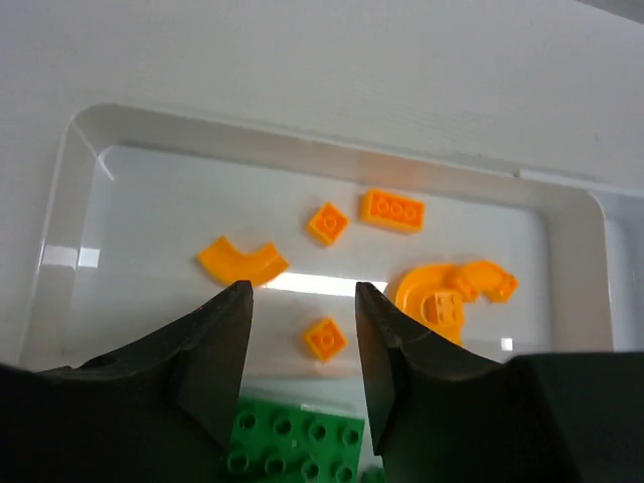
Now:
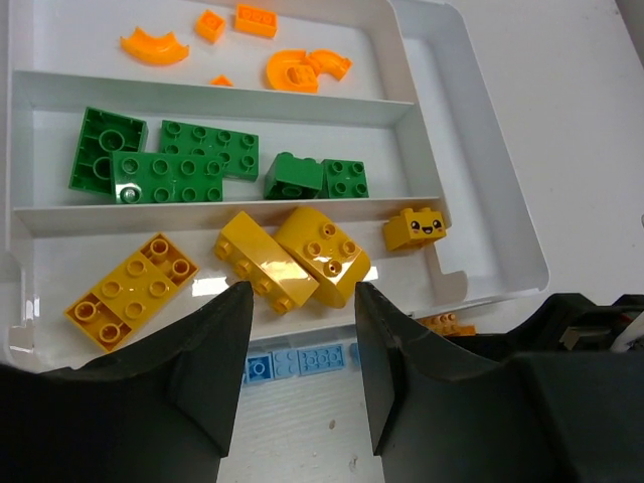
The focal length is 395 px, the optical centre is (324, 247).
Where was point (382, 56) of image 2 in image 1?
[563, 268]
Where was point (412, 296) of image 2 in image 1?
out of view
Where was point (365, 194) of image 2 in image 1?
out of view
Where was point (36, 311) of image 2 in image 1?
out of view
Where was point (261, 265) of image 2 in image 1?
out of view
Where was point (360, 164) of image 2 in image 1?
out of view
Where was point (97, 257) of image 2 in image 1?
out of view
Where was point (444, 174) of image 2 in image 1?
hidden
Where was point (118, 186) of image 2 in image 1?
out of view
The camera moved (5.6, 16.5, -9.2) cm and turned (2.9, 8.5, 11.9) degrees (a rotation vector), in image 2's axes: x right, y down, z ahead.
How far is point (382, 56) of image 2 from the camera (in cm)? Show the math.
In image 1: (563, 268)
Lens distortion: small
Without the rotation = (563, 268) rotated by (-2.9, -8.5, -11.9) degrees = (491, 245)
Shift in y = 245 - 56 = 189 px
Pixels from centre = 245 - 247 = -2 px
Depth = (focal length · move down - pixels from centre · move ahead) / shift = (395 · 16.5 - (-2) · (-9.2)) / 189 = (6517.5 - 18.4) / 189 = 6499.1 / 189 = 34.4 cm
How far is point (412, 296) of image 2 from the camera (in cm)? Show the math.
In image 1: out of view, so can't triangulate
Depth by eye ≈ 29.5 cm
